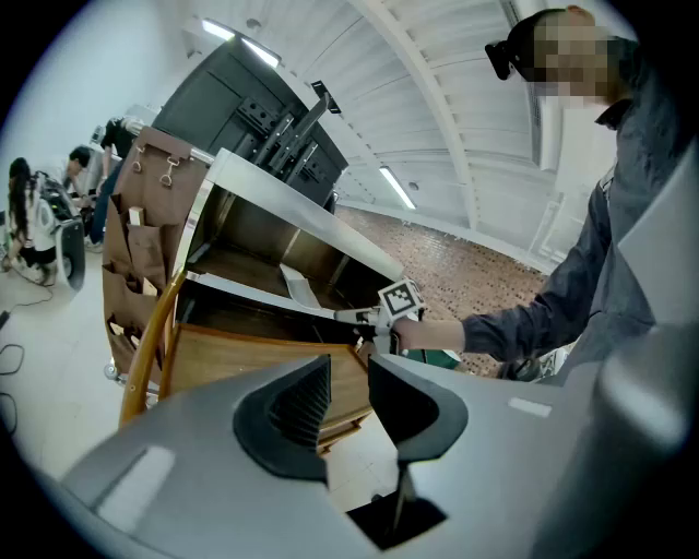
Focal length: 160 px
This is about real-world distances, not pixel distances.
[request] Measure the point at 448,153 to the point at 463,250, straight line. A rough figure will do.
[reply] The segment joining the point at 448,153 and the point at 463,250 has a length of 6 feet.
[request] Measure the point at 488,215 to the point at 378,195, straight line. A rough figure will do.
[reply] The segment joining the point at 488,215 and the point at 378,195 has a length of 10 feet.
[request] Measure the point at 428,240 to the point at 468,329, straight line. A rough figure will do.
[reply] The segment joining the point at 428,240 and the point at 468,329 has a length of 12 feet.
